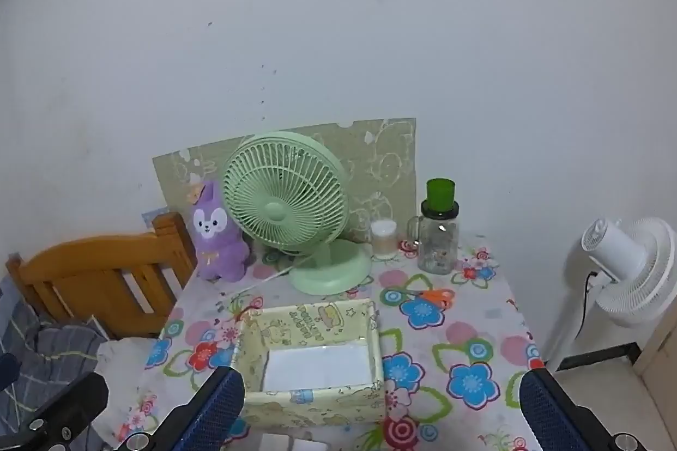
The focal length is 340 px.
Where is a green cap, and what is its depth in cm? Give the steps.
Position in the image: (439, 188)
Edge pixels: (440, 177), (440, 212)
Size in pixels = 212 − 177 = 35 px
Real size ≈ 6.3 cm
Distance from the camera = focal length × real size ÷ size in pixels = 340 × 6.3 ÷ 35 = 61.2 cm
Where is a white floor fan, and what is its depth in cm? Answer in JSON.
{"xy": [639, 257], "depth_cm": 61.7}
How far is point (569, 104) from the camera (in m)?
0.588
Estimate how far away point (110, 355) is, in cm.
62.2
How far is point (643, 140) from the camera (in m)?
0.626
